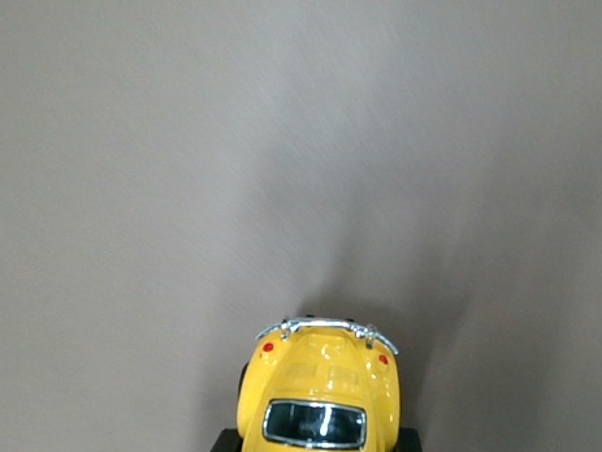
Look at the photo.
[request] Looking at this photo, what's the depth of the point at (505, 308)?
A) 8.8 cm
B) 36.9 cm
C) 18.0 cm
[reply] C
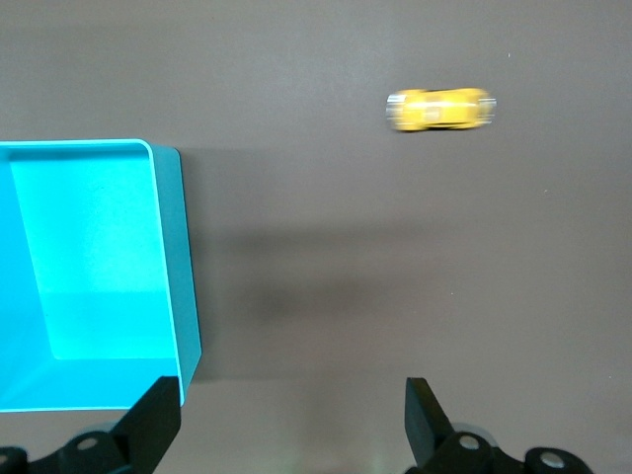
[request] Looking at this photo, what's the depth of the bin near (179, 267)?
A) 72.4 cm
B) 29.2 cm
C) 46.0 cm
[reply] C
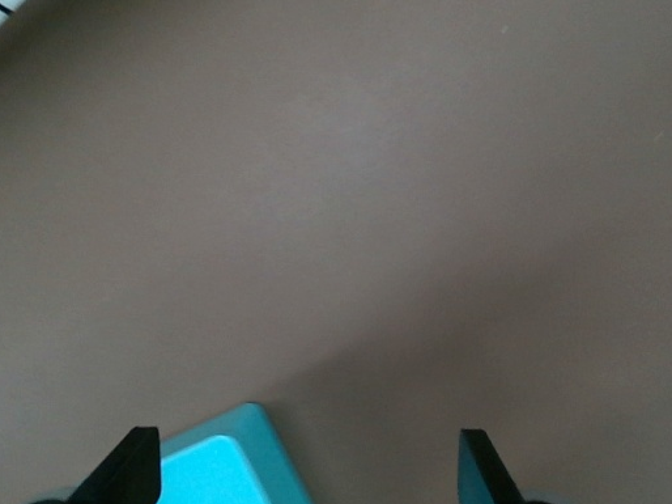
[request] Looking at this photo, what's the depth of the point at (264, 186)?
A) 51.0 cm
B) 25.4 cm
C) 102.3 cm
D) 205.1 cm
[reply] A
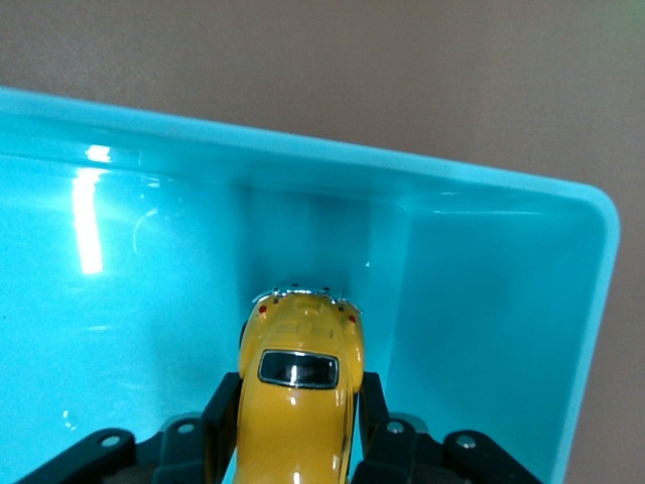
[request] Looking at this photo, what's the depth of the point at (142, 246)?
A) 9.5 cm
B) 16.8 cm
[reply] B
